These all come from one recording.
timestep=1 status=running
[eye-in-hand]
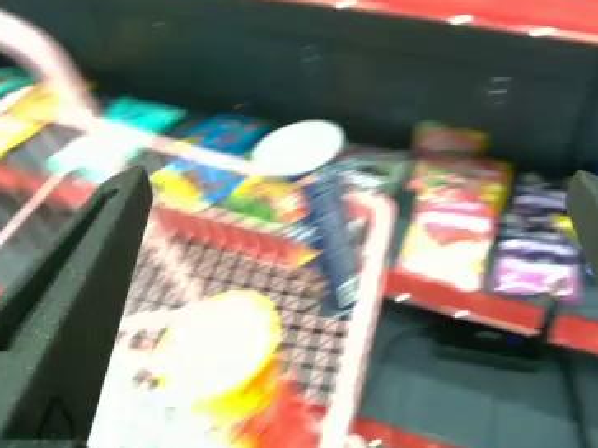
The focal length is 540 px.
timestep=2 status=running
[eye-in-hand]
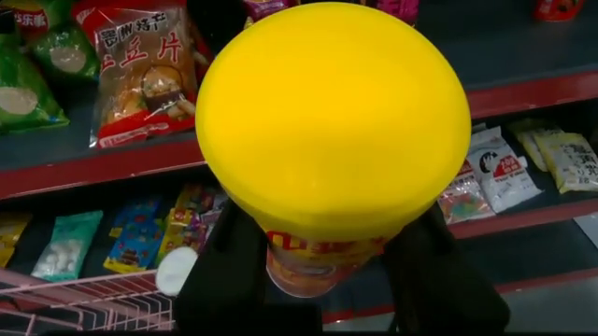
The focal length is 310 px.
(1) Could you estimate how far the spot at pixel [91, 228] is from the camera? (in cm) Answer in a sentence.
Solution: The camera depth at the spot at pixel [91, 228] is 85.3 centimeters.
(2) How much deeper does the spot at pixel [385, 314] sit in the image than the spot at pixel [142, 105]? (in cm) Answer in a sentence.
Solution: The depth gap between the spot at pixel [142, 105] and the farther spot at pixel [385, 314] is 60.2 centimeters.
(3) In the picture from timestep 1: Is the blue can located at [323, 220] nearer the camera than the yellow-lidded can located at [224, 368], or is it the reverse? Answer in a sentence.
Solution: In the depth comparison of the blue can located at [323, 220] and the yellow-lidded can located at [224, 368], the closer one is the yellow-lidded can.
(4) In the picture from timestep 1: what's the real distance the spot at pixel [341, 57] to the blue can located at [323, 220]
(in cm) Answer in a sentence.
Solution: The real-world distance between the spot at pixel [341, 57] and the blue can located at [323, 220] is approximately 49.1 centimeters.
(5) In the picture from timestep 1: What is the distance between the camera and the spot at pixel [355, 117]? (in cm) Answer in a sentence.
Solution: The z-distance from the camera to the spot at pixel [355, 117] is 96.1 centimeters.
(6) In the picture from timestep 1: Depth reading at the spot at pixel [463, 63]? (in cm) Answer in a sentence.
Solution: Relative to the camera, the spot at pixel [463, 63] sits at a depth of 81.9 centimeters.
